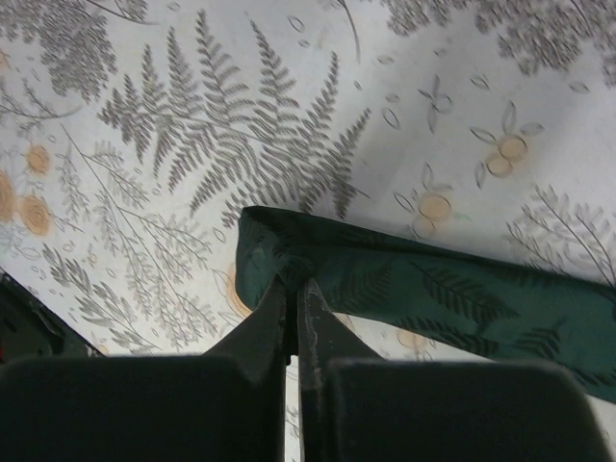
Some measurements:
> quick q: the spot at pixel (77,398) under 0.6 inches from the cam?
no
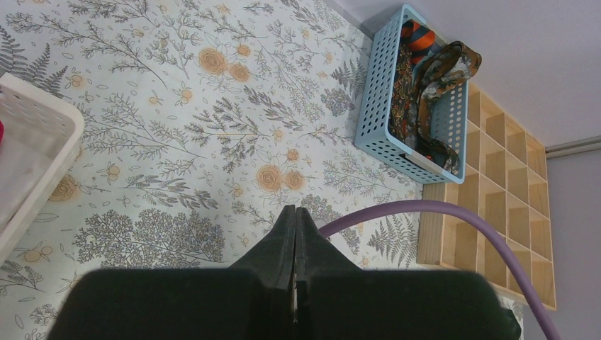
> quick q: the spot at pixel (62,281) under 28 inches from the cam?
yes
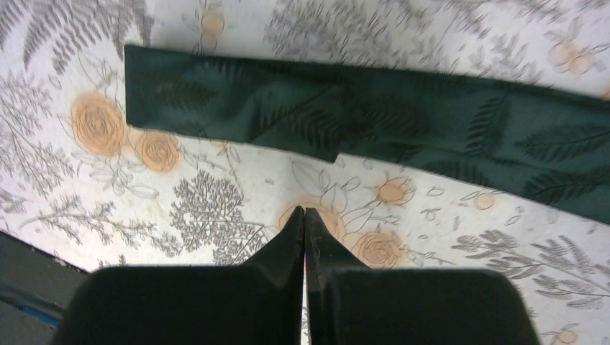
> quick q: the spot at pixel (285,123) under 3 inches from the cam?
no
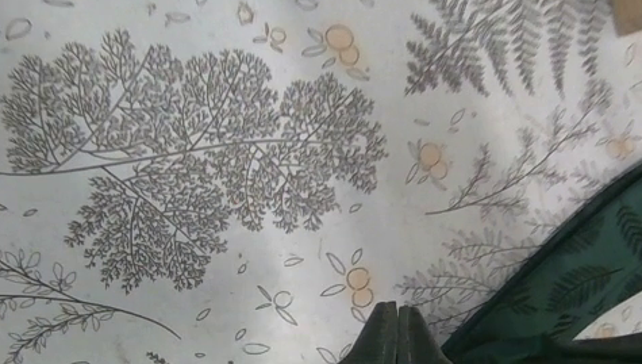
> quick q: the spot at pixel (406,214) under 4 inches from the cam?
no
